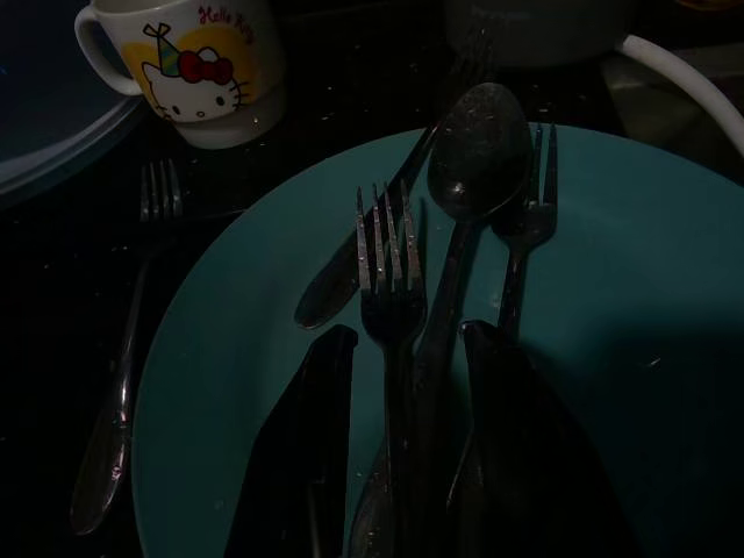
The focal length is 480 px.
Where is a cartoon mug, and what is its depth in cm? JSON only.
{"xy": [210, 64], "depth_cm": 23.4}
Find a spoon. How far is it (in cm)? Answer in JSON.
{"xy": [477, 152], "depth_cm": 19.1}
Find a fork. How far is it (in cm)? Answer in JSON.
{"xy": [393, 314], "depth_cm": 16.7}
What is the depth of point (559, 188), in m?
0.191
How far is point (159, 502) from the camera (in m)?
0.131
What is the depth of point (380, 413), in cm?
15.2
